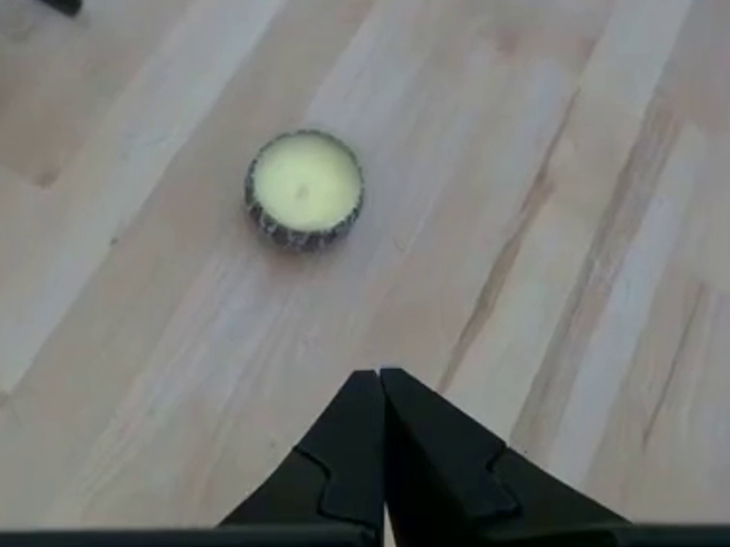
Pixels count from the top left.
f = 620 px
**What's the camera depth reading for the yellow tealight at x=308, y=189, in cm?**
32.4 centimeters

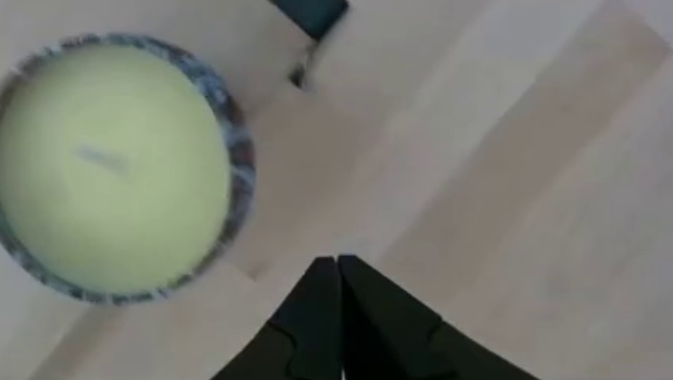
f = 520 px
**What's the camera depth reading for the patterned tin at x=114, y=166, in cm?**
10.2 centimeters

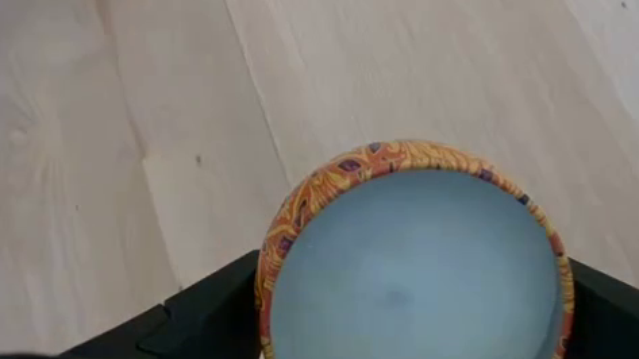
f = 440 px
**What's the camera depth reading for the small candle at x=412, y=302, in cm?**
8.3 centimeters

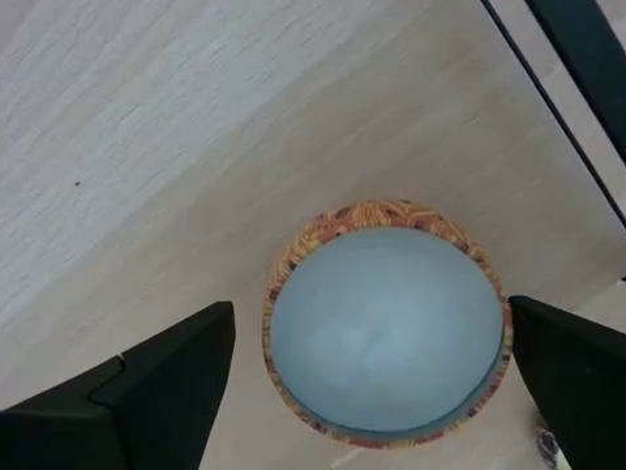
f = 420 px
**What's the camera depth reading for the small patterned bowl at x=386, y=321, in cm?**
9.7 centimeters

